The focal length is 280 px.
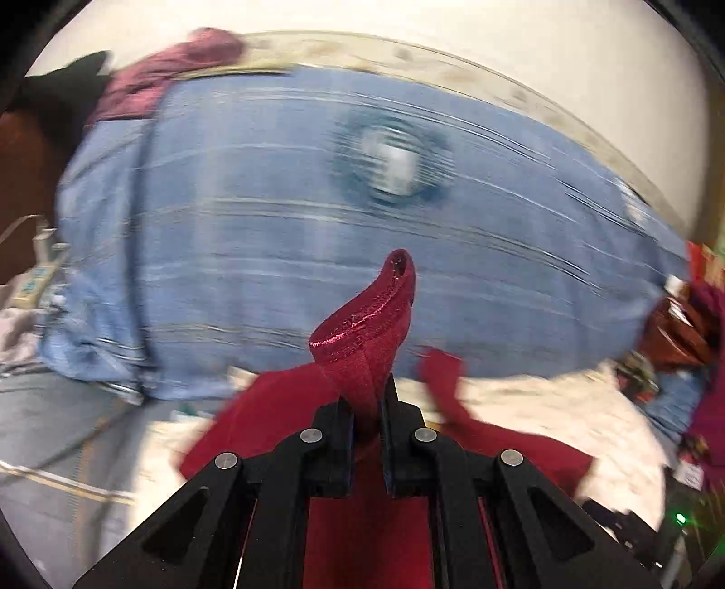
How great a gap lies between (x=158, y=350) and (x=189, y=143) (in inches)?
12.76

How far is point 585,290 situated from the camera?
0.435 metres

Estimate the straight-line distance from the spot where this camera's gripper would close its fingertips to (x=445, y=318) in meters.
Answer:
0.323

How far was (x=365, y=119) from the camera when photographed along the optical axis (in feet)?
1.068

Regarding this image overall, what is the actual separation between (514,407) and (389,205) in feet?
1.141

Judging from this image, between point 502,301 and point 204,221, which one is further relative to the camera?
point 502,301

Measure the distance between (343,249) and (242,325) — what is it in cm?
18.4

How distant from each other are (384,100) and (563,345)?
545 mm

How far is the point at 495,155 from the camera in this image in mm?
354

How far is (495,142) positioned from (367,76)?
219 millimetres

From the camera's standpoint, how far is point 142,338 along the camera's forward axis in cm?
33.6

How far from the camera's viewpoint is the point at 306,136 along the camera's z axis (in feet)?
1.064

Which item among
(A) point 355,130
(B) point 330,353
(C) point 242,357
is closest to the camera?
(B) point 330,353

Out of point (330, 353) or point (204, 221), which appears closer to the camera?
point (330, 353)

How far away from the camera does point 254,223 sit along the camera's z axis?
35.4cm

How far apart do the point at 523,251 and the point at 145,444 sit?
0.620 meters

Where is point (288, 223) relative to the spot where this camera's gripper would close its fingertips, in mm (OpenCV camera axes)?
(-103, -152, 231)

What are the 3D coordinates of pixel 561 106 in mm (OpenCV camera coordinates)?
(408, -421, 354)

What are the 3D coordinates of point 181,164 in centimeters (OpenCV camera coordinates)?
(-26.7, -21.3, 30.8)

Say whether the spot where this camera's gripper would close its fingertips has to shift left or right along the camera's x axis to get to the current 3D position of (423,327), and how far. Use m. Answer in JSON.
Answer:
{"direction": "right", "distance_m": 0.091}

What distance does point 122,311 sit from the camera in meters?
0.312

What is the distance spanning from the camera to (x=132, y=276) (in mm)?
322

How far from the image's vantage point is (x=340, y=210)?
365 mm

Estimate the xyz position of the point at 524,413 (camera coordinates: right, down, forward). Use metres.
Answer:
(0.239, 0.155, 0.350)

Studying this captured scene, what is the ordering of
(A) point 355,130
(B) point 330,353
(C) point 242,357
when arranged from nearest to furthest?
(B) point 330,353 < (A) point 355,130 < (C) point 242,357

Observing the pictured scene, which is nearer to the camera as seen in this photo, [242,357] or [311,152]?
[311,152]

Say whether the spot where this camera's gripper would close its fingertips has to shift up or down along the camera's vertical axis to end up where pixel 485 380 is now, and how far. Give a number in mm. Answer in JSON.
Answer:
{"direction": "down", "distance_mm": 77}
